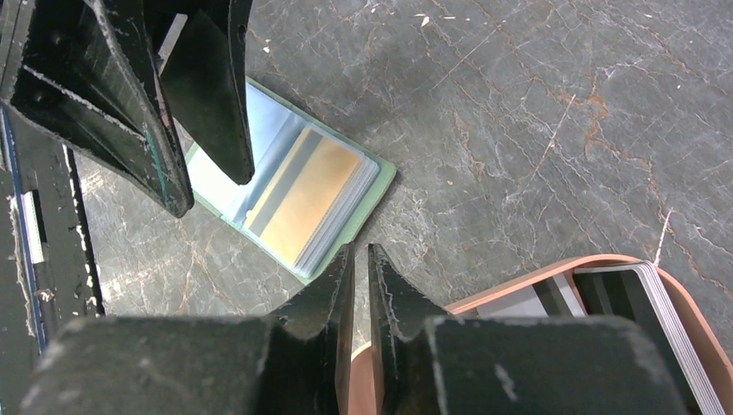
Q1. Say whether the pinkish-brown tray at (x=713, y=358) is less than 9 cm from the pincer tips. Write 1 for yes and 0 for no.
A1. 0

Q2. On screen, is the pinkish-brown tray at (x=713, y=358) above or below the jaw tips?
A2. below

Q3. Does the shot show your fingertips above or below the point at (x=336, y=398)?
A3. above

